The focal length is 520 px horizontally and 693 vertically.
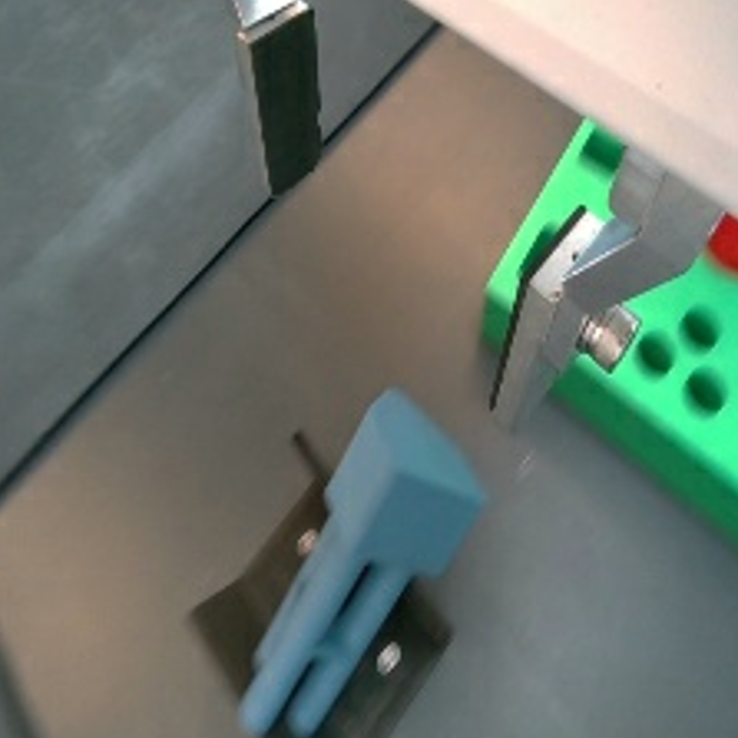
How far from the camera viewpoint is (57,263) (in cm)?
38.2

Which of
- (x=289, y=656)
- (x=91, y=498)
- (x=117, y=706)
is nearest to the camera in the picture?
(x=289, y=656)

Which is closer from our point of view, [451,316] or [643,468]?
[643,468]

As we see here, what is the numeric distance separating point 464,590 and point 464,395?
10.2cm

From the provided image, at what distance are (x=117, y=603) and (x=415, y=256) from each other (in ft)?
0.949

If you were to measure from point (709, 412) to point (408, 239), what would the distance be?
0.752 ft

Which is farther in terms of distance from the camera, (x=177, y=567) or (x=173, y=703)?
(x=177, y=567)

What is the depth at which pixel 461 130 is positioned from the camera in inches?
17.67

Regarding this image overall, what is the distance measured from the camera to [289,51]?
0.132 metres

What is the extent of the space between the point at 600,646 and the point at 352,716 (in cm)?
15.5

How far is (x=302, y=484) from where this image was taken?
36.5 cm

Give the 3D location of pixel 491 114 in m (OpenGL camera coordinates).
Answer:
(0.107, 0.168, -0.451)

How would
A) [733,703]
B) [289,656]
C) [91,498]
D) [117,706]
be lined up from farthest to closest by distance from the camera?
[91,498]
[117,706]
[733,703]
[289,656]

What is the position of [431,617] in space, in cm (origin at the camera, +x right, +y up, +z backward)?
(3.8, -11.4, -31.5)

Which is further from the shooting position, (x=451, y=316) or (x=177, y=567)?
(x=451, y=316)

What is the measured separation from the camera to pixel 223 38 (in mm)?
411

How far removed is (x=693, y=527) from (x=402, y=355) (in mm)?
211

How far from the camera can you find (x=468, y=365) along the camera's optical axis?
0.381 meters

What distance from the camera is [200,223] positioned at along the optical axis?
0.418 metres

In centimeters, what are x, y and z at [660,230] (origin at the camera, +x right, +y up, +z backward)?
(4.9, 1.7, -8.6)

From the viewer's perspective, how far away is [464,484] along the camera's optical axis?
25.1 centimetres

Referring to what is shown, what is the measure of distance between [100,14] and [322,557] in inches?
13.42

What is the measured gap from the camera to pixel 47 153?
1.223 feet
